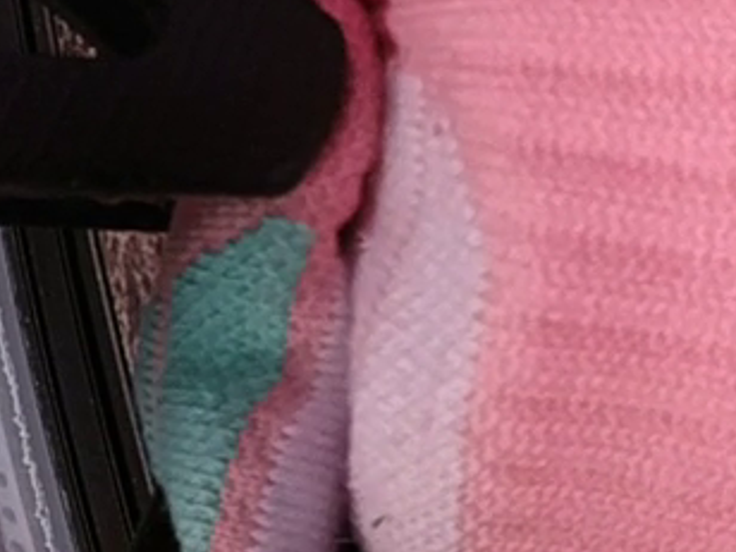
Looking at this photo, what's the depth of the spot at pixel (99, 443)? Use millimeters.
Depth: 162mm.

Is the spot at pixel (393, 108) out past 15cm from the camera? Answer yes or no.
No

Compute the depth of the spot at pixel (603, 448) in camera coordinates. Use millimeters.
Somewhere near 55mm.

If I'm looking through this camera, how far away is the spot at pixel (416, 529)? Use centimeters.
Maybe 6.3cm.

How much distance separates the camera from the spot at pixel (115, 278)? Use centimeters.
The spot at pixel (115, 278) sits about 14.2cm away.

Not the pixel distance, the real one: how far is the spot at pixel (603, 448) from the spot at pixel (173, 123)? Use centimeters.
About 3.9cm.

